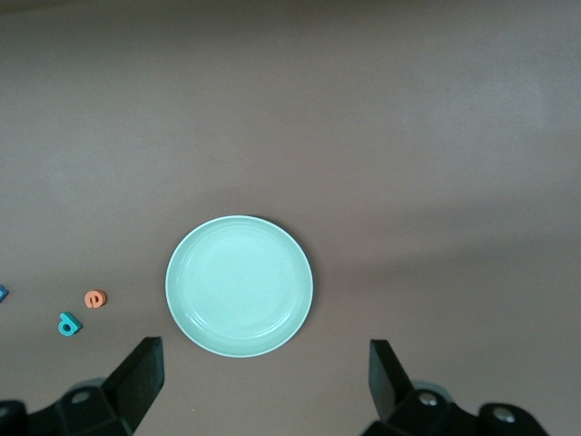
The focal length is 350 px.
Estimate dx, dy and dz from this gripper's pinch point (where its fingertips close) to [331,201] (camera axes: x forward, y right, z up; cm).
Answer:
(32.1, 6.5, 8.5)

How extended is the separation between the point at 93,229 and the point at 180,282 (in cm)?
14.2

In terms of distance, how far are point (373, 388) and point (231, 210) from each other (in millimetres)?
373

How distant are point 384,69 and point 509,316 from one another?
0.39 metres

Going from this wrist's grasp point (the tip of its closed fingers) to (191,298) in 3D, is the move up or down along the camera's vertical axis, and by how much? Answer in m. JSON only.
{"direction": "down", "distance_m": 0.051}

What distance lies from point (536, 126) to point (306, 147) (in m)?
0.32

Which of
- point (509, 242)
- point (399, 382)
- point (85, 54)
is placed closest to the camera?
point (399, 382)

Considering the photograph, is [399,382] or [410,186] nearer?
[399,382]

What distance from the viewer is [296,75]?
1.524 feet

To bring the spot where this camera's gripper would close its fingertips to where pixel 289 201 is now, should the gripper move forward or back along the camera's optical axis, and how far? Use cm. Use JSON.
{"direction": "forward", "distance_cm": 32.1}

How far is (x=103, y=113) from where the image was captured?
18.43 inches

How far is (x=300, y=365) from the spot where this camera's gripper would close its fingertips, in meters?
0.38

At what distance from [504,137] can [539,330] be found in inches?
11.24

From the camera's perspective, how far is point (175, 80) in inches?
18.26

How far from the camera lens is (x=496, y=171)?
1.581 feet

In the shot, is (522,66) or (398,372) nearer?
(398,372)

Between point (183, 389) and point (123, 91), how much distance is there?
0.43 metres

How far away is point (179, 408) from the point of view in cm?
52.2

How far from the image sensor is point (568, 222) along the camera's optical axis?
491mm

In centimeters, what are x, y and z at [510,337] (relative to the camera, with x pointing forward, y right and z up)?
(51.0, 32.0, -17.3)

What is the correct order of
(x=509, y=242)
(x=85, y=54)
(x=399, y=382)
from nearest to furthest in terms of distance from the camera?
(x=399, y=382) → (x=85, y=54) → (x=509, y=242)

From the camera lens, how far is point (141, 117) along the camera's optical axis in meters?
0.47

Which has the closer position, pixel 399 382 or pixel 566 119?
pixel 399 382

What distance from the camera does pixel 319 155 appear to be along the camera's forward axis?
1.566 feet

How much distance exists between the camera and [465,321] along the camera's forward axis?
19.97 inches

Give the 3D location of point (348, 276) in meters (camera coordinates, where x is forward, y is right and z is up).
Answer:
(0.498, 0.078, -0.081)

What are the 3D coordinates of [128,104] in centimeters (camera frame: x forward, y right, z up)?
(46.7, -22.0, 15.4)
